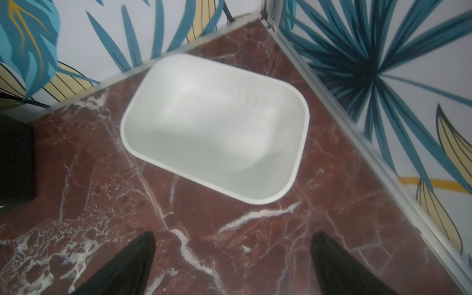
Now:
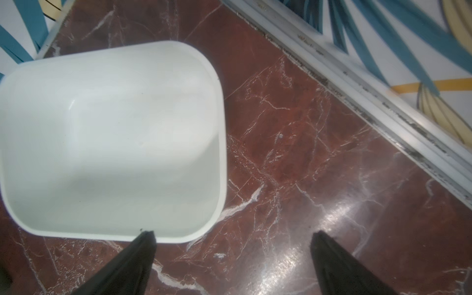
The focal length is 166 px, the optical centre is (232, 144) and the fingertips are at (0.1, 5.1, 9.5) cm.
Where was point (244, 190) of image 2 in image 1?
[284, 200]
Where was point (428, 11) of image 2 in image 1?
[432, 134]
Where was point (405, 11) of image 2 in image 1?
[419, 130]
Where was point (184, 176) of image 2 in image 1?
[240, 171]
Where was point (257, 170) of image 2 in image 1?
[298, 189]
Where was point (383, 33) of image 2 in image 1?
[401, 138]
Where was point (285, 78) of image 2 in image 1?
[334, 136]
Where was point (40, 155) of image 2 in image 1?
[150, 106]
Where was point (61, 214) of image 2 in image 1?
[145, 147]
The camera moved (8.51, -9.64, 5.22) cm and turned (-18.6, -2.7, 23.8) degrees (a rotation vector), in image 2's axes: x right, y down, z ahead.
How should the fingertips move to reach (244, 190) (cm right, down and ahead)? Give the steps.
Match in image 1: (284, 200)
Lens distortion: small
Without the rotation = (284, 200) rotated by (18.6, 2.7, -23.8) degrees = (298, 120)
Parallax in y = 120 - 190 = -70 px
Pixels from centre = 120 - 144 = -24 px
Depth = (focal length * move down - pixels from centre * move ahead) / parallax = (166 * (-9.64) - (-24) * 5.22) / (-70) = (-1600.24 - (-125.28)) / (-70) = -1474.96 / (-70) = 21.1 cm
Right of the camera ~ 1.6 cm
Down from the camera ~ 5.4 cm
Offset = (right, down, depth) - fingertips = (1.6, 5.4, 21.1) - (0.1, 5.1, 9.5) = (1.5, 0.3, 11.6) cm
Is that point where the fingertips would close? no
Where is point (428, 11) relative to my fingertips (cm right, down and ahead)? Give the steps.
Match in image 1: (432, 134)
Lens distortion: small, but non-square pixels can throw off triangulation
Depth ~ 12.9 cm
Right of the camera ~ 15.3 cm
Down from the camera ~ -9.7 cm
Offset = (right, down, depth) - fingertips = (15.3, -9.7, 12.9) - (0.1, 5.1, 9.5) = (15.2, -14.8, 3.4) cm
Is that point where the fingertips would close? no
